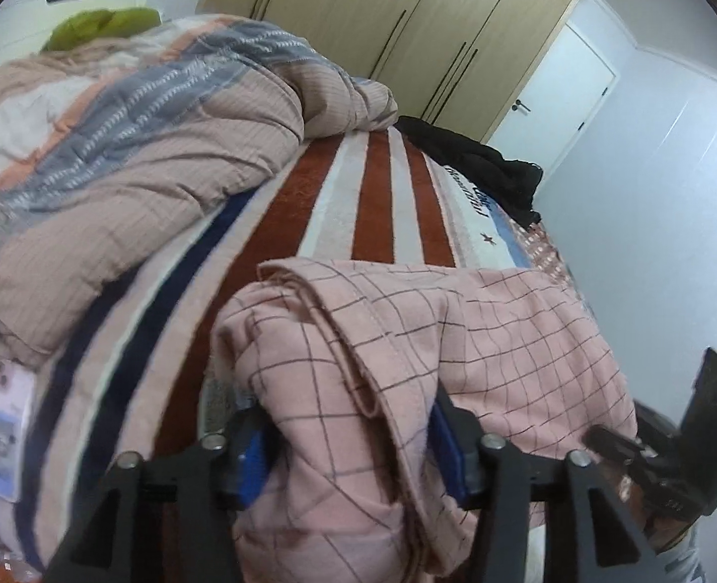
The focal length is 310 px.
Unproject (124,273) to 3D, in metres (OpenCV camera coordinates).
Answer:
(-0.268, -0.023, 0.279)

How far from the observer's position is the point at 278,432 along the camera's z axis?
0.09 meters

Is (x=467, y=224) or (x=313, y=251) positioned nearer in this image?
(x=313, y=251)

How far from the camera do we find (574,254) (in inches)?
82.74

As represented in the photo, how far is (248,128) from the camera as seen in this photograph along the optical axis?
0.46 m

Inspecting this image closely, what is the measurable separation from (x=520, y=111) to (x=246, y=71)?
2595 mm

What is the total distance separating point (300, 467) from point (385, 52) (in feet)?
6.63

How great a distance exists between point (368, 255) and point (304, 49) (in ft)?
1.63

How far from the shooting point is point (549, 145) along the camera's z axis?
2.29 m

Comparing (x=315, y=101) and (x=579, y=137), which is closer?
(x=315, y=101)

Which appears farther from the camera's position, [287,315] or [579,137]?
[579,137]

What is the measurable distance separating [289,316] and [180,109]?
0.48 meters

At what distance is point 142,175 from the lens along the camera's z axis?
12.46 inches

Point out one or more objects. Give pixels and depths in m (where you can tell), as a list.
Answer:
- bed (376, 199): 0.627 m
- card (4, 431)

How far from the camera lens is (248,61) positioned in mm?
464

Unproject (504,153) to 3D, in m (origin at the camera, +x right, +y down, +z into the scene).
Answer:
(1.353, -1.280, 2.426)

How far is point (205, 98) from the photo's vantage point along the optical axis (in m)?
0.39

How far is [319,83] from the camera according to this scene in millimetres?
574
